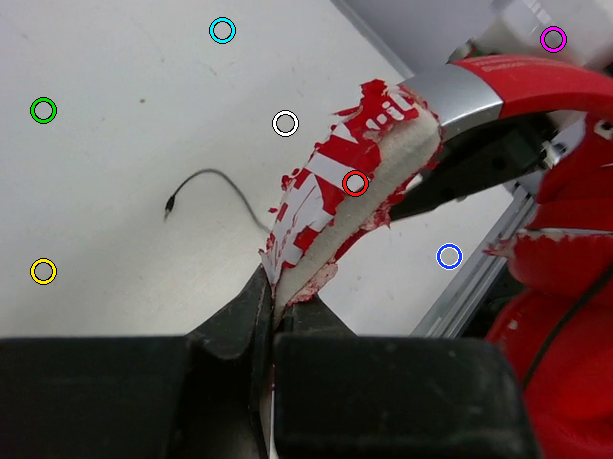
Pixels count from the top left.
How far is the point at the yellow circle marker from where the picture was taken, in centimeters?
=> 40.6 cm
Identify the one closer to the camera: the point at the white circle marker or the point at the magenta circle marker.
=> The point at the magenta circle marker
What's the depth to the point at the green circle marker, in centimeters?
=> 45.2 cm
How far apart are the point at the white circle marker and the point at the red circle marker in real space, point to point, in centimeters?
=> 49.4 cm
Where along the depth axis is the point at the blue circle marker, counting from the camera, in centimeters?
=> 57.6 cm
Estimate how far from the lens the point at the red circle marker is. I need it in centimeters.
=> 8.5 cm
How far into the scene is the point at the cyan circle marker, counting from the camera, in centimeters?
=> 56.7 cm
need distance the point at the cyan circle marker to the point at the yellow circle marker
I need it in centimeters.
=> 41.9 cm
